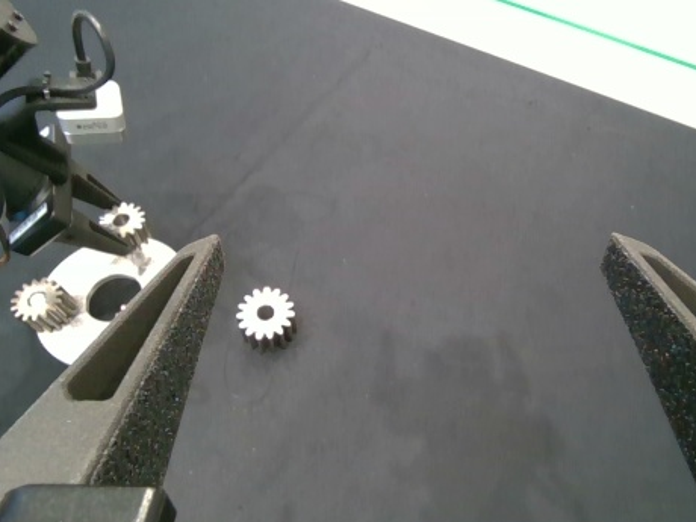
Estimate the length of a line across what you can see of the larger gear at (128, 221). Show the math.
Real span ≈ 3.7 cm
Endpoints: (111, 211), (148, 233)
Span in pixels = sqrt((148 - 111)^2 + (233 - 211)^2) = 43 px
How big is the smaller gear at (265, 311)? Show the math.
Real span ≈ 5.2 cm
Endpoints: (262, 290), (270, 346)
Span in pixels = sqrt((270 - 262)^2 + (346 - 290)^2) = 57 px
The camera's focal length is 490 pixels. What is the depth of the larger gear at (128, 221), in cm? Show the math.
Depth = focal length * real span / span in pixels = 490 * 3.7 / 43 = 42.2 cm
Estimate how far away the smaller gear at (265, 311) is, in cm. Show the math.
Depth = focal length * real span / span in pixels = 490 * 5.2 / 57 = 44.7 cm
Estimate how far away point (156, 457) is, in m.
0.084
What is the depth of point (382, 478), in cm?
39.4
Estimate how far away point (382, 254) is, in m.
0.506
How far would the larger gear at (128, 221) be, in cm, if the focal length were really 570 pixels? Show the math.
Depth = focal length * real span / span in pixels = 570 * 3.7 / 43 = 49.0 cm
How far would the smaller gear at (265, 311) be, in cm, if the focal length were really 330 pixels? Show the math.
Depth = focal length * real span / span in pixels = 330 * 5.2 / 57 = 30.1 cm
